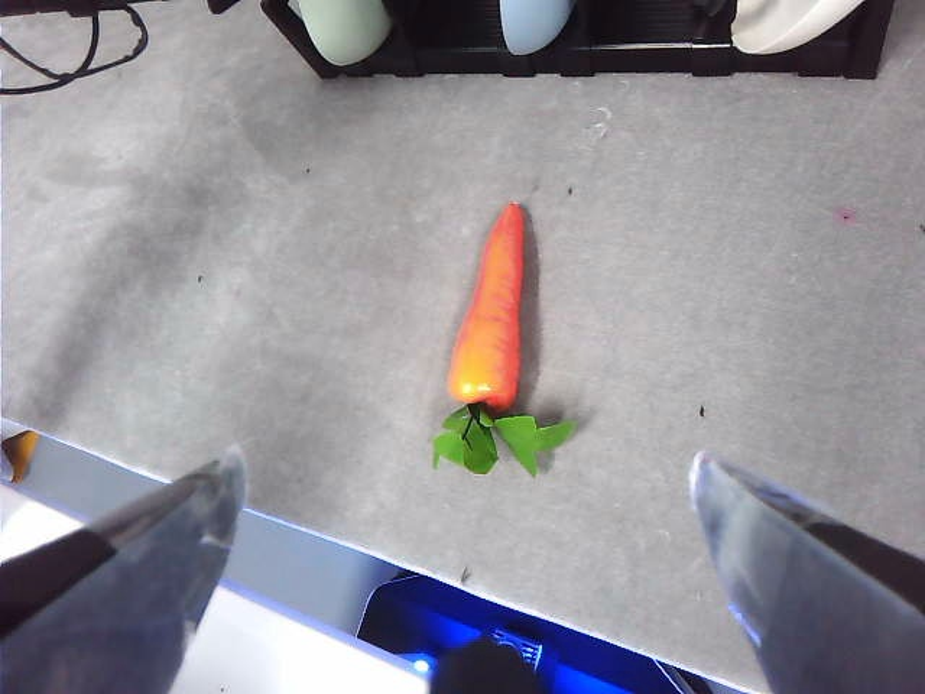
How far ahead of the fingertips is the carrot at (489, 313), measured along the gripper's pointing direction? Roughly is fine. Around 0.25 m
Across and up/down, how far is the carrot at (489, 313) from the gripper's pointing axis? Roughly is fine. Right 0.01 m, down 0.05 m
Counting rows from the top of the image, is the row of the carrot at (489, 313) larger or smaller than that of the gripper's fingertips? Smaller
